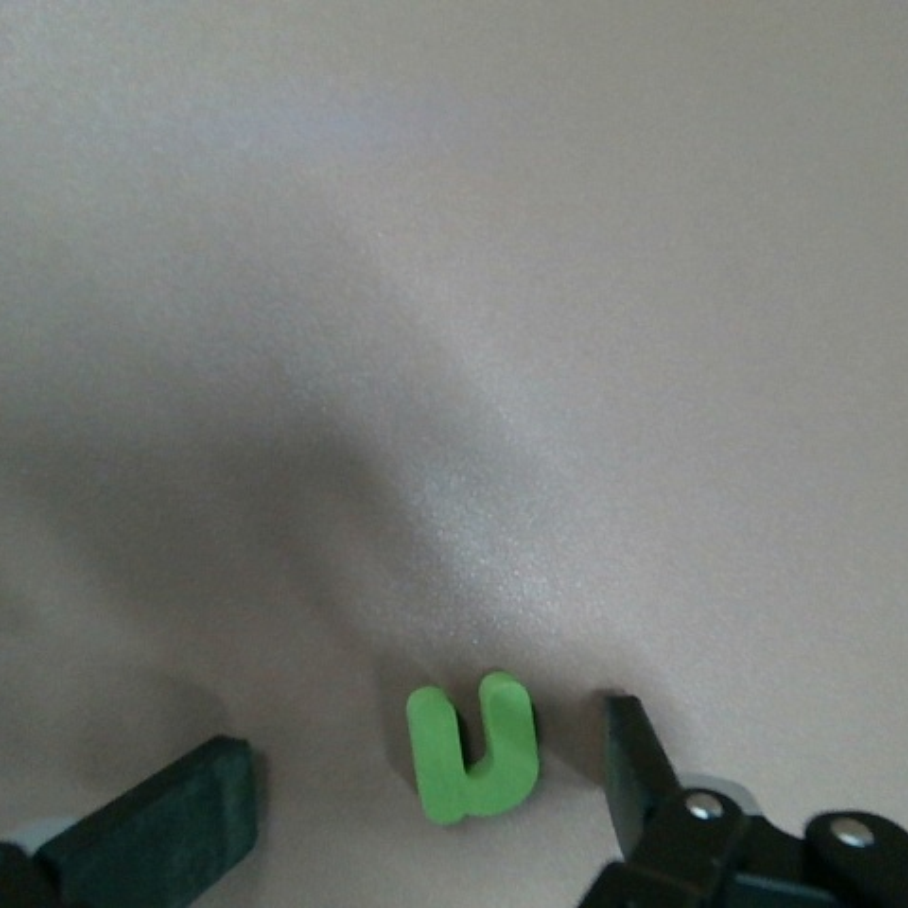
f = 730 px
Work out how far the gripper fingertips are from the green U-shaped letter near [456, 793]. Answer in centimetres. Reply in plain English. About 3.1 cm from the green U-shaped letter near [456, 793].
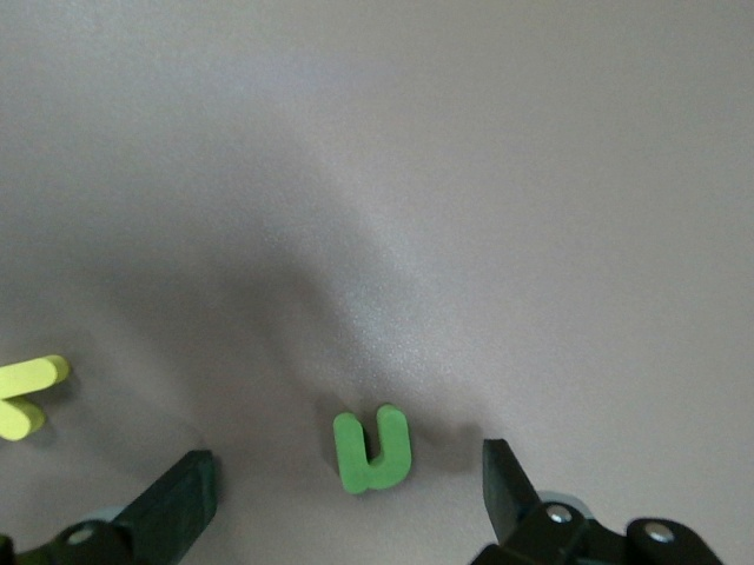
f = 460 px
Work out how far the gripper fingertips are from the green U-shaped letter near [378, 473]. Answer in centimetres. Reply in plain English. About 2.4 cm from the green U-shaped letter near [378, 473].
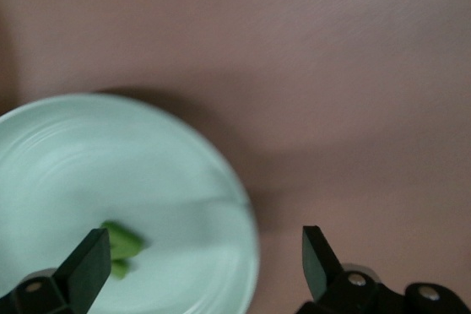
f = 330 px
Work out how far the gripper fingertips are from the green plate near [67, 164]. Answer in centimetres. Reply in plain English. About 11.0 cm from the green plate near [67, 164].
